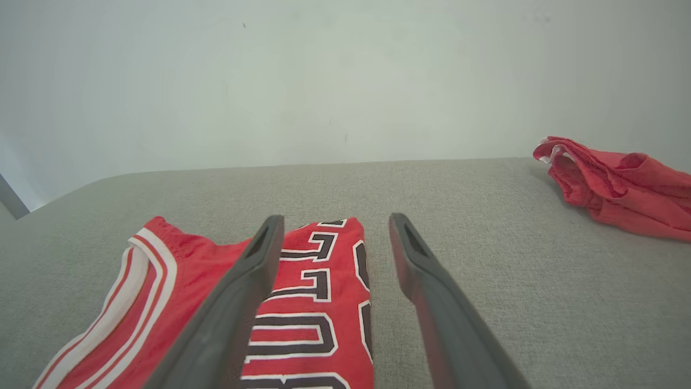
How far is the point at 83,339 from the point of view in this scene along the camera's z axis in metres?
0.174

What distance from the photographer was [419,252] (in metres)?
0.090

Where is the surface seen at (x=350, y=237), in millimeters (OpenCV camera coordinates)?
(4, 19, 214)

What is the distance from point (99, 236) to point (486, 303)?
0.417m

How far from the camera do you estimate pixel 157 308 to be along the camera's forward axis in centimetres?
17.8

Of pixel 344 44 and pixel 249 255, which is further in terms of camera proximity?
pixel 344 44

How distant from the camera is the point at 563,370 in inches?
5.92

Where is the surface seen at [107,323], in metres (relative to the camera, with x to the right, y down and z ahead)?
(-0.174, 0.081, 0.186)

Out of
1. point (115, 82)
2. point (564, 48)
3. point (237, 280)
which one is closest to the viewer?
point (237, 280)

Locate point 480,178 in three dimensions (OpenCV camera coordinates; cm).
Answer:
(18.7, -4.9, 36.0)

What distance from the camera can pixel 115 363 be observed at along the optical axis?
0.155 m

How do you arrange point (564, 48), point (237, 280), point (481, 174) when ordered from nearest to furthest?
point (237, 280) → point (481, 174) → point (564, 48)

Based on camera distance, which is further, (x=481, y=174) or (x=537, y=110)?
(x=537, y=110)

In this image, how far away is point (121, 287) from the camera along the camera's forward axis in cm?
21.1

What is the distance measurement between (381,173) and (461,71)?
1.011ft

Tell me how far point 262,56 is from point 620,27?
2.267 ft

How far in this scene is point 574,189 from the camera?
0.272 meters

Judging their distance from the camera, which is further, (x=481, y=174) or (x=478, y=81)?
(x=478, y=81)

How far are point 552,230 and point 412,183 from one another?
165mm

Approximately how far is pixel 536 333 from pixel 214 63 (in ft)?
2.375

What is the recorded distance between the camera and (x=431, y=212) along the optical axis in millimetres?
292

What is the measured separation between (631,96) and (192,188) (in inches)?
32.72

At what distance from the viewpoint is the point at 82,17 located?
57.5 centimetres
